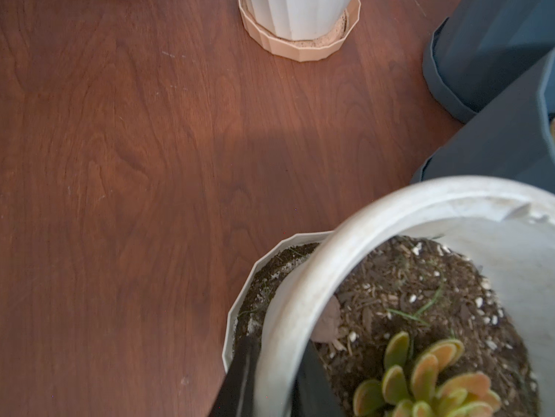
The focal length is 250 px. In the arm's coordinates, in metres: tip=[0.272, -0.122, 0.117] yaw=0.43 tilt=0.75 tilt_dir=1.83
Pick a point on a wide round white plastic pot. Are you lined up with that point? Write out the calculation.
Wide round white plastic pot: pixel (296, 4)
Going straight down, the gripper lands at: (275, 343)
Offset right in the image ≈ 0.028 m
Offset up in the image ≈ 0.233 m
Image right, in the arm's axes = (cos(yaw), sin(yaw)) = (cos(0.43), sin(0.43)) = (0.909, 0.417)
Image up, in the arm's axes = (-sin(yaw), cos(yaw)) = (-0.417, 0.909)
Move = offset right × image right + offset up × image up = 0.028 × (0.909, 0.417) + 0.233 × (-0.417, 0.909) = (-0.072, 0.223) m
New position = tip + move = (0.272, -0.122) + (-0.072, 0.223) = (0.200, 0.101) m
Distance to move = √((-0.072)² + 0.223²) = 0.234 m
Lined up (within 0.02 m)? 0.234 ≥ 0.02, so no
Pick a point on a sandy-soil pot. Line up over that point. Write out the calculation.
Sandy-soil pot: pixel (518, 12)
Going straight down, the gripper lands at: (275, 343)
Offset right in the image ≈ 0.174 m
Offset up in the image ≈ 0.189 m
Image right, in the arm's axes = (cos(yaw), sin(yaw)) = (cos(0.43), sin(0.43)) = (0.909, 0.417)
Image up, in the arm's axes = (-sin(yaw), cos(yaw)) = (-0.417, 0.909)
Move = offset right × image right + offset up × image up = 0.174 × (0.909, 0.417) + 0.189 × (-0.417, 0.909) = (0.079, 0.244) m
New position = tip + move = (0.272, -0.122) + (0.079, 0.244) = (0.351, 0.122) m
Distance to move = √(0.079² + 0.244²) = 0.256 m
Lined up already (within 0.02 m)? 0.256 ≥ 0.02, so no
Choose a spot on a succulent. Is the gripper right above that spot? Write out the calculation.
Succulent: pixel (464, 397)
Going straight down, the gripper lands at: (275, 343)
Offset right in the image ≈ 0.083 m
Offset up in the image ≈ -0.025 m
Image right, in the arm's axes = (cos(yaw), sin(yaw)) = (cos(0.43), sin(0.43)) = (0.909, 0.417)
Image up, in the arm's axes = (-sin(yaw), cos(yaw)) = (-0.417, 0.909)
Move = offset right × image right + offset up × image up = 0.083 × (0.909, 0.417) + (-0.025) × (-0.417, 0.909) = (0.086, 0.012) m
New position = tip + move = (0.272, -0.122) + (0.086, 0.012) = (0.358, -0.110) m
Distance to move = √(0.086² + 0.012²) = 0.087 m
Lined up (within 0.02 m)? 0.087 ≥ 0.02, so no
